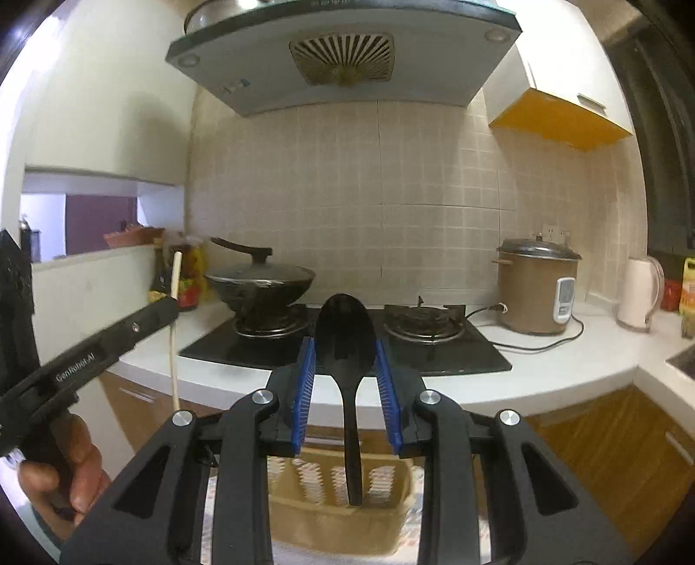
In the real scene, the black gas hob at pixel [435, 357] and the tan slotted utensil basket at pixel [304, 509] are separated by 41 centimetres, point to point.
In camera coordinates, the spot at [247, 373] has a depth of 46 centimetres.
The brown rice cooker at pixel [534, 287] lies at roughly 56 centimetres from the camera.
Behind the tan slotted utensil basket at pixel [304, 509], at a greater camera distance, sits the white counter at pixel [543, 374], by 22 centimetres.
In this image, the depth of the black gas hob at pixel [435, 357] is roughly 51 centimetres.
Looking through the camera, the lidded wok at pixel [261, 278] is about 57 centimetres away.
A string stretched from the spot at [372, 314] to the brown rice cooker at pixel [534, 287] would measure 48 centimetres.
